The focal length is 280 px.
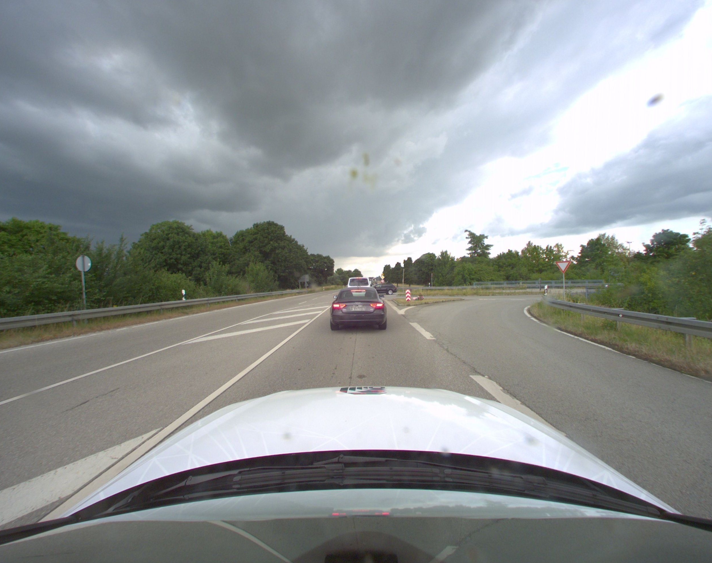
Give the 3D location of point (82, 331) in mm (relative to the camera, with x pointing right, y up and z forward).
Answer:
(-9004, -1613, 9232)

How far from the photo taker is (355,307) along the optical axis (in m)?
8.21

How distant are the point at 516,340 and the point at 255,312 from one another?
12.5 metres

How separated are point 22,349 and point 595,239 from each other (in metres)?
64.3

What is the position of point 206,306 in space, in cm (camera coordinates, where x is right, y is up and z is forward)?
(-938, -153, 1754)

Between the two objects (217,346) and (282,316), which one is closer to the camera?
(217,346)

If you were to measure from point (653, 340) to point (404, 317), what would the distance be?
726cm

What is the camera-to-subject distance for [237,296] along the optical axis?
2144 cm

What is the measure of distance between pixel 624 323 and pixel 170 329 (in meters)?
13.9

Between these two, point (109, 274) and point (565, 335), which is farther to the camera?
point (109, 274)

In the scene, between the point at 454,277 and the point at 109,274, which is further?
the point at 454,277

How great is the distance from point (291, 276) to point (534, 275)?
43701 mm

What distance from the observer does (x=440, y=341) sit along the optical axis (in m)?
7.13

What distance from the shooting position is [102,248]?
12.3 m

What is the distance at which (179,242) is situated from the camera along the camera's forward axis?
35.2 meters

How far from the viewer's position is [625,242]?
49.1 metres

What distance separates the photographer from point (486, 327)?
913 centimetres

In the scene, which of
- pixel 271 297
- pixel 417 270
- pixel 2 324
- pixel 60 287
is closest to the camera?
pixel 2 324

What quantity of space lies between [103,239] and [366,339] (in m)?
13.1

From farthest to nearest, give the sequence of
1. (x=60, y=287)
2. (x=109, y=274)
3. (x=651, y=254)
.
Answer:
1. (x=651, y=254)
2. (x=109, y=274)
3. (x=60, y=287)

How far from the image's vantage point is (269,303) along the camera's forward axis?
22460 millimetres

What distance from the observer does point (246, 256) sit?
42905 mm

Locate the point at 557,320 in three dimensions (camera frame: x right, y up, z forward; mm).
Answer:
(6898, -1319, 9364)
